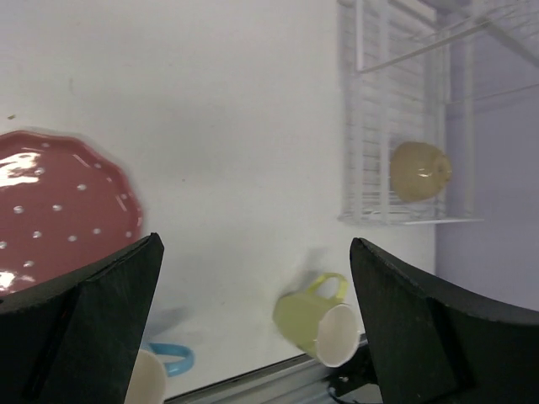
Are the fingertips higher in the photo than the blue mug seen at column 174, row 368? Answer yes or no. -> Yes.
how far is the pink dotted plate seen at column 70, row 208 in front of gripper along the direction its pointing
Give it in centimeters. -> About 13.5cm.
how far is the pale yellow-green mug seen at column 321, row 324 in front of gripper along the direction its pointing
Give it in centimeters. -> About 6.7cm.
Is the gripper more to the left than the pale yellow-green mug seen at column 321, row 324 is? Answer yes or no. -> Yes.
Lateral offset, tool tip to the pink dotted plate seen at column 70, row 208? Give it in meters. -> Left by 0.208m.
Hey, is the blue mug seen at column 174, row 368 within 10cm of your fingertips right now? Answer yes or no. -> No.
